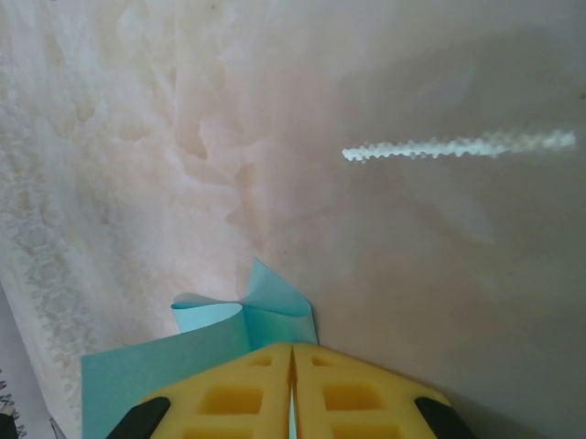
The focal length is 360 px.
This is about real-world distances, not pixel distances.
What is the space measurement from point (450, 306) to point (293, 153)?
0.04 m

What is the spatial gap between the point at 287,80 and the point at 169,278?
8.9 cm

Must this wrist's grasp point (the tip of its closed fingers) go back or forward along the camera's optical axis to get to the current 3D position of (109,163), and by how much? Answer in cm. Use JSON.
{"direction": "forward", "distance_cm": 4.6}

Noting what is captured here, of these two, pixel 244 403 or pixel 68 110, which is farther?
pixel 68 110

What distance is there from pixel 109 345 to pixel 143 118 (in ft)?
0.52

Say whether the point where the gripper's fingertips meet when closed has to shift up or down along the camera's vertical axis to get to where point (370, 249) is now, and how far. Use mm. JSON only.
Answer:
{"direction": "up", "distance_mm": 30}

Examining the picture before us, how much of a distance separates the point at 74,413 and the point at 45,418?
0.28 metres

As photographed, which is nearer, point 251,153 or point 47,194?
point 251,153

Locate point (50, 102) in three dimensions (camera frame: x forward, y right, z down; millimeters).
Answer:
(165, -112, -56)

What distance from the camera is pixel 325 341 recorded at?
8.6 centimetres

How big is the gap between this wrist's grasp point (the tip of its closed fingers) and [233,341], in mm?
20

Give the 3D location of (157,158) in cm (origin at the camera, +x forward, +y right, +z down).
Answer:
(11.4, -4.3, -2.1)

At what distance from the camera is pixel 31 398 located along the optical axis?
1.862 feet

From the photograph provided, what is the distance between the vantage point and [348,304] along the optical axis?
7.8 cm

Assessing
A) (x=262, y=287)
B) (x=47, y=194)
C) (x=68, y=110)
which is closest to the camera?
(x=262, y=287)

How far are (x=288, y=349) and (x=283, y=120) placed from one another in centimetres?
5.2

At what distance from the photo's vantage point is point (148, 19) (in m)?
0.10

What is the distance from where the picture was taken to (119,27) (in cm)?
10.7

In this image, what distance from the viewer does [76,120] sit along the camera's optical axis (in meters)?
0.15

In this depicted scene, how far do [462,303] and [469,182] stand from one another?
2.1cm

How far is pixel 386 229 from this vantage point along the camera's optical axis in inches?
2.62

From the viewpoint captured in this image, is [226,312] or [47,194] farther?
[47,194]

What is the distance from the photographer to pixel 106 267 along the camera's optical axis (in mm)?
176

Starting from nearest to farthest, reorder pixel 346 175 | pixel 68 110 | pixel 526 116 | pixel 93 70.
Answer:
pixel 526 116
pixel 346 175
pixel 93 70
pixel 68 110

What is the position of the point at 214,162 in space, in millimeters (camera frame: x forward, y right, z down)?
(95, -21, -16)

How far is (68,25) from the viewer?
0.427 ft

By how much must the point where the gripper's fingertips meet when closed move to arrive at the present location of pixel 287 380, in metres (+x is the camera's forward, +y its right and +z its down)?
(-0.022, -0.002, -0.004)
